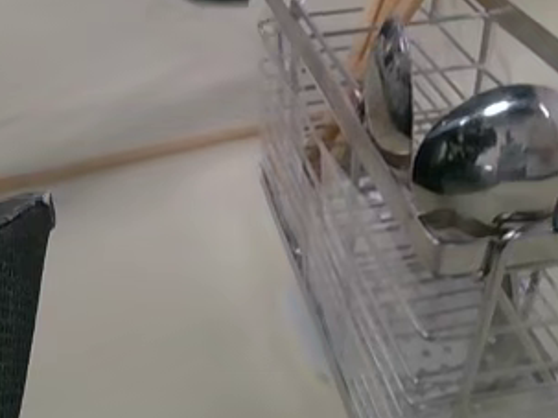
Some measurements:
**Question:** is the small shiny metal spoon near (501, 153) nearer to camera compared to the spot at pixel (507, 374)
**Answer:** Yes.

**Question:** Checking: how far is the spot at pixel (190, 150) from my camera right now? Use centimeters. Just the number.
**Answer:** 43.4

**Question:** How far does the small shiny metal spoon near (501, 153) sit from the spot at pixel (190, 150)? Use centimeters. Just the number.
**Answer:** 28.6

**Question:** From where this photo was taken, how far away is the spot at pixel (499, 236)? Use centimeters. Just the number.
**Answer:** 17.6

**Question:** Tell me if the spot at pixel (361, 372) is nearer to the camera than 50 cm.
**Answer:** Yes.

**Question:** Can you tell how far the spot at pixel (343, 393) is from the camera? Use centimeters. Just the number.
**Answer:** 30.2

